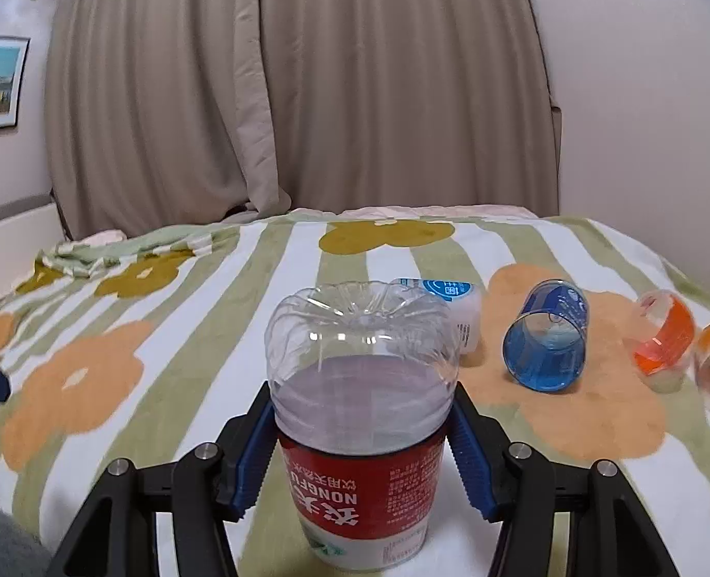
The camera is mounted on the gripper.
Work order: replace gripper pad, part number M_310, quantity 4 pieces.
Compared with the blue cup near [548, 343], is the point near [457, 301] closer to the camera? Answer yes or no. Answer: No
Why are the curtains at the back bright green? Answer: They aren't green; they're greyish-brown.
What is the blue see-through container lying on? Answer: The striped, flowered bedspread
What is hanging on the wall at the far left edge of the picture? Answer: A framed picture
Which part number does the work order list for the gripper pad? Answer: The work order lists part number M_310 for the gripper pad.
